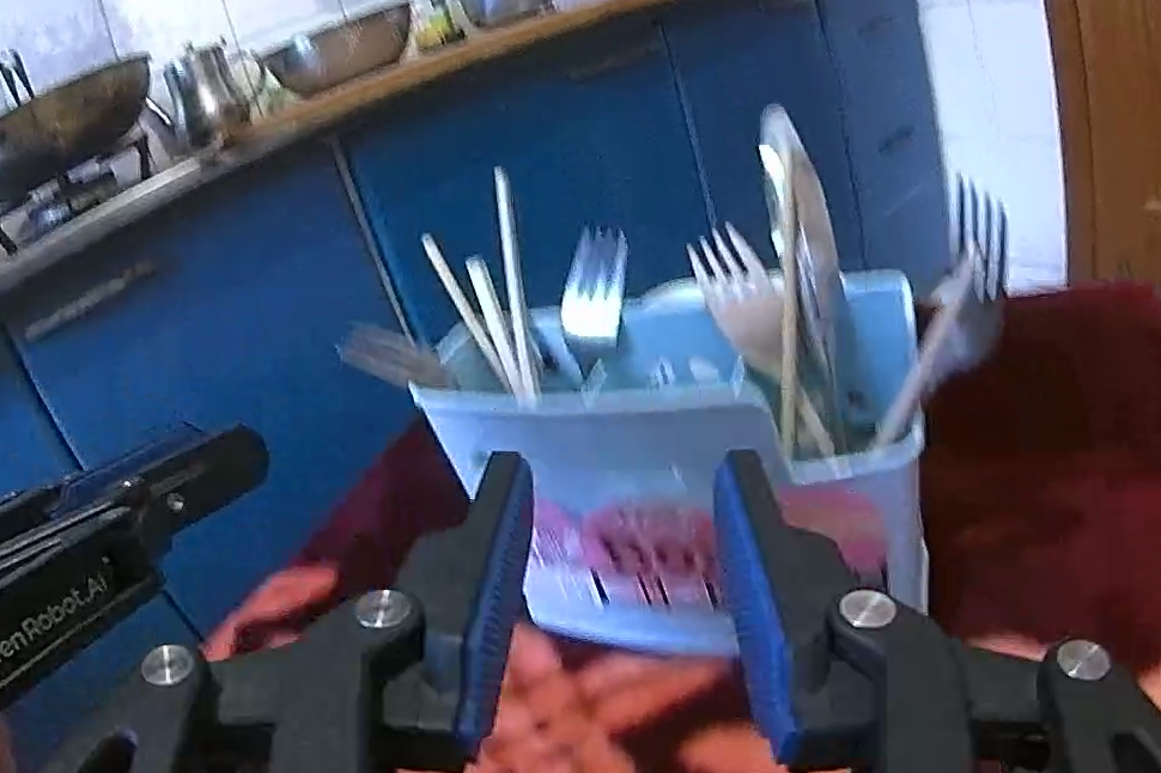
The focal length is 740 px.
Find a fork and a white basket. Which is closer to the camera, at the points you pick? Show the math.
Fork: pixel (593, 290), depth ≈ 30.9 cm
White basket: pixel (626, 457), depth ≈ 25.3 cm
Compare the depths: 25.3 < 30.9
Answer: white basket
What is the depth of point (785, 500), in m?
0.244
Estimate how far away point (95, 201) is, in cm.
69.6
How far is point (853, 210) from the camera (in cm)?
131.5
